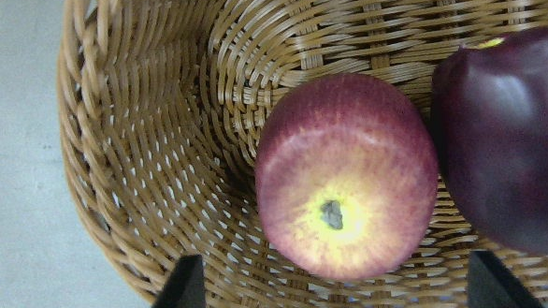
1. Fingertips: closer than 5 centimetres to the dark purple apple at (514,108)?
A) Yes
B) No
B
